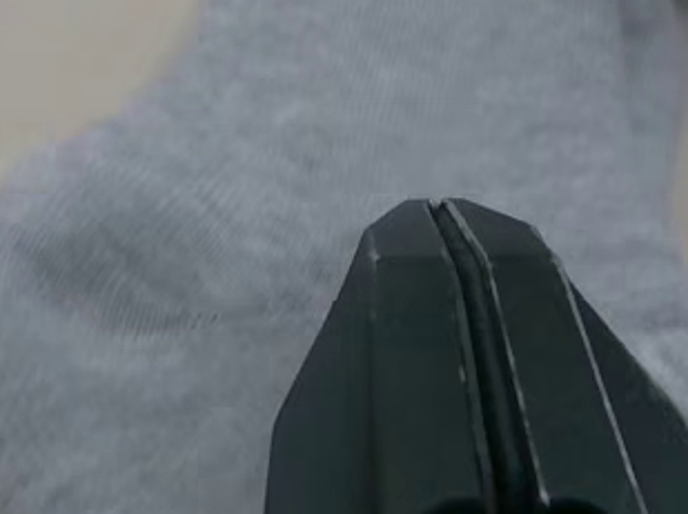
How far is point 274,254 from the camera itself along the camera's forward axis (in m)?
0.11

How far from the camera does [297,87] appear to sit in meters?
0.13

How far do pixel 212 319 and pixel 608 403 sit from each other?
4.9cm

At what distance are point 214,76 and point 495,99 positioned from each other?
44mm

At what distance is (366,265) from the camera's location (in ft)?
0.25

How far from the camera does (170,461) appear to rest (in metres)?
0.09

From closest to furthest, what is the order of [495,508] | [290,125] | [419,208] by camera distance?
1. [495,508]
2. [419,208]
3. [290,125]

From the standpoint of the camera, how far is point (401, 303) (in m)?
0.07

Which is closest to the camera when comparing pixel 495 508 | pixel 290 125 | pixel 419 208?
pixel 495 508

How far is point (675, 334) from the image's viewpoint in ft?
0.37

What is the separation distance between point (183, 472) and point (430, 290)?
3.2 cm

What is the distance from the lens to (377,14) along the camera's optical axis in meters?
0.14

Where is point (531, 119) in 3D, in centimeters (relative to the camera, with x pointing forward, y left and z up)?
(13.6, -2.9, 2.2)

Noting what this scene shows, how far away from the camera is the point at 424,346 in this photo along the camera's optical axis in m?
0.07

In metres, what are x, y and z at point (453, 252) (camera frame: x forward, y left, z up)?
(0.077, -0.010, 0.001)

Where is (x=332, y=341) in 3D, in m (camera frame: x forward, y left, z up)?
(0.074, 0.001, -0.007)

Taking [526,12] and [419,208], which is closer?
[419,208]

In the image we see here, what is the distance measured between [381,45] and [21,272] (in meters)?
0.07

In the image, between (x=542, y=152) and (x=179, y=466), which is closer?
(x=179, y=466)

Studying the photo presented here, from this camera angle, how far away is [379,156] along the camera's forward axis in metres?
0.12

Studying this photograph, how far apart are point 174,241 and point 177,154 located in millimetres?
15

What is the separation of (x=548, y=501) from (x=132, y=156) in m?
0.07
